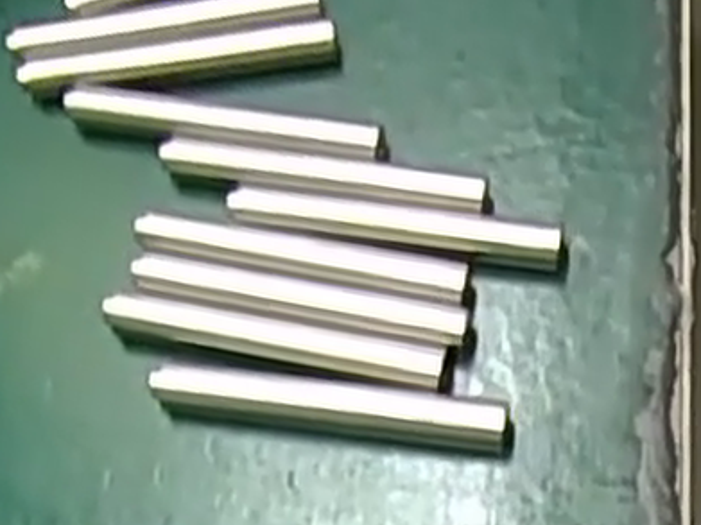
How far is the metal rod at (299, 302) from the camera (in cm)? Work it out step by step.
Edges: (132, 270), (468, 332)
Real span ≈ 5.6 cm
Apparent span = √((468 - 132)² + (332 - 270)²) = 342 px
Focal length ≈ 1350 px
Depth = focal length × real span / apparent span = 1350 × 5.6 / 342 = 22.1 cm
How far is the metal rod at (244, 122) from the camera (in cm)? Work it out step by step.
Edges: (62, 102), (385, 149)
Real span ≈ 5.8 cm
Apparent span = √((385 - 62)² + (149 - 102)²) = 326 px
Depth = focal length × real span / apparent span = 1350 × 5.8 / 326 = 24.0 cm
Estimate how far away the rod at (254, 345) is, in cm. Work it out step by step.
Edges: (102, 313), (446, 374)
Real span ≈ 5.7 cm
Apparent span = √((446 - 102)² + (374 - 313)²) = 349 px
Depth = focal length × real span / apparent span = 1350 × 5.7 / 349 = 22.0 cm
